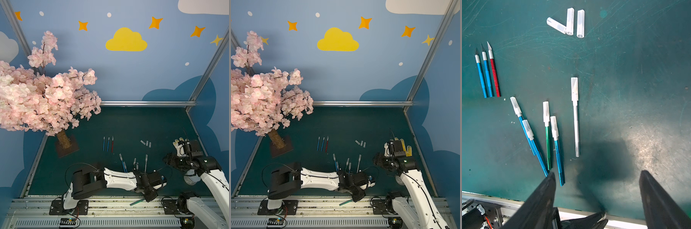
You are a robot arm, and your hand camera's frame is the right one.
Query: How far do you reckon the surface at (579,51) is from the surface at (559,11)? No need to be exact. Reply in plain English.
Result: Just about 8 cm.
Query: How far is the surface at (573,196) from where the picture was taken? No need to be exact. Reply in plain English.
Result: 29 cm.
Query: Could you check which is nearer to the camera, the surface at (636,18) or the surface at (579,51)? Reply in plain English.
Result: The surface at (636,18), I think.
Query: Tell me the distance between the surface at (573,196) and the surface at (595,190). No need to be exact. Reply in plain English.
Result: I'd say 6 cm.
